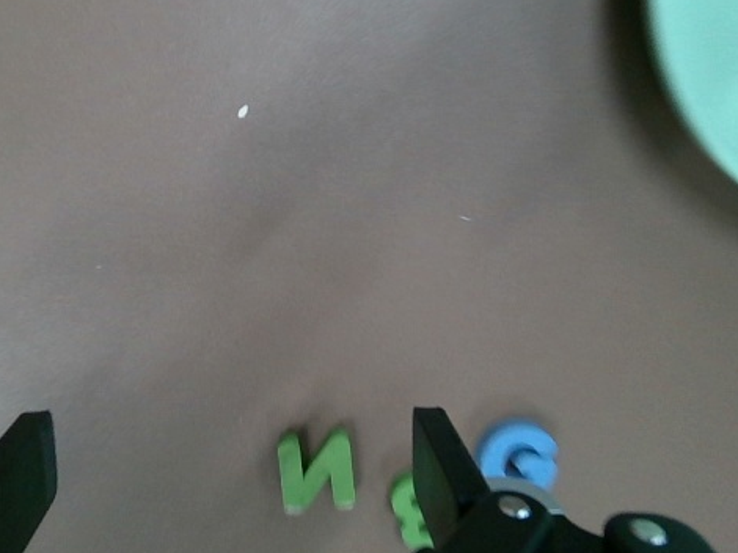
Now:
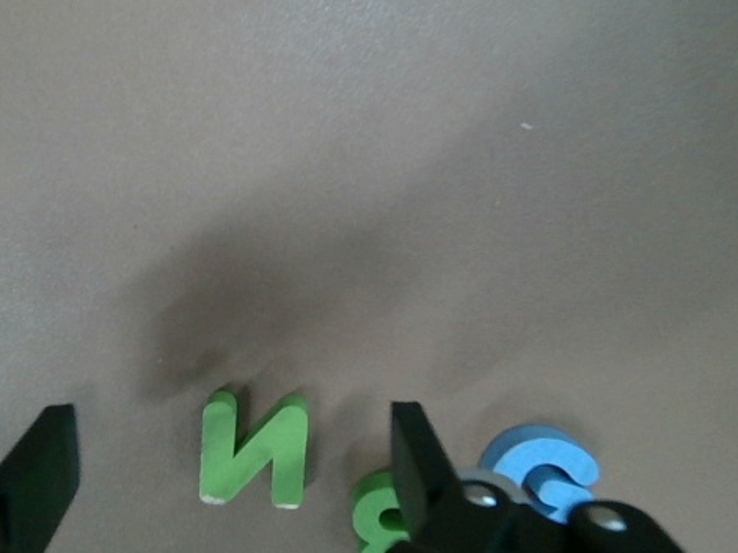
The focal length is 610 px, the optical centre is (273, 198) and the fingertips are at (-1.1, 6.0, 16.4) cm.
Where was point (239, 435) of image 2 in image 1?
[304, 462]
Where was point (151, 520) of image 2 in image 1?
[252, 533]
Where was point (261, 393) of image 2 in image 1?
[314, 430]
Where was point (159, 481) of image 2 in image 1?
[254, 503]
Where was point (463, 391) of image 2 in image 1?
[454, 402]
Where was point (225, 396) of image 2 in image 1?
[290, 437]
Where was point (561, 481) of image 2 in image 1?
[533, 458]
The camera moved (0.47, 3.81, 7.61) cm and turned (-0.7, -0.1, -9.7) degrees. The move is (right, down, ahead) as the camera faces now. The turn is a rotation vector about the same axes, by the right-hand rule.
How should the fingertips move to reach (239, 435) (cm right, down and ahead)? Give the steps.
Match in image 1: (304, 462)
Lens distortion: small
Without the rotation = (304, 462) rotated by (0.7, 0.1, 9.7) degrees = (261, 455)
Parallax in x = 261 - 239 = 22 px
Pixels from centre = 261 - 273 = -12 px
Depth = (focal length × move right - pixels from centre × move ahead) / parallax = (610 × 0.47 - (-12) × 7.61) / 22 = (286.7 - (-91.32)) / 22 = 378.02 / 22 = 17.2 cm
Right of the camera = (x - centre x) × depth / focal length = (239 - 273) × 17.2 / 610 = -1.0 cm
Down from the camera = (y - centre y) × depth / focal length = (435 - 198) × 17.2 / 610 = 6.7 cm
From the fingertips = (right, down, depth) - fingertips = (-1.0, 6.7, 17.2) - (-1.1, 6.0, 16.4) = (0.1, 0.7, 0.8) cm
Would the fingertips close on that exact spot? maybe
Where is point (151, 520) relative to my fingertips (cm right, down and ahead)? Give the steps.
Match in image 1: (252, 533)
Lens distortion: small
Without the rotation = (252, 533) rotated by (0.7, 0.1, 9.7) degrees = (198, 515)
Parallax in x = 198 - 151 = 47 px
Pixels from centre = 198 - 273 = -75 px
Depth = (focal length × move right - pixels from centre × move ahead) / parallax = (610 × 0.47 - (-75) × 7.61) / 47 = (286.7 - (-570.75)) / 47 = 857.45 / 47 = 18.2 cm
Right of the camera = (x - centre x) × depth / focal length = (151 - 273) × 18.2 / 610 = -3.6 cm
Down from the camera = (y - centre y) × depth / focal length = (520 - 198) × 18.2 / 610 = 9.6 cm
From the fingertips = (right, down, depth) - fingertips = (-3.6, 9.6, 18.2) - (-1.1, 6.0, 16.4) = (-2.5, 3.6, 1.8) cm
Would the fingertips close on that exact spot? no
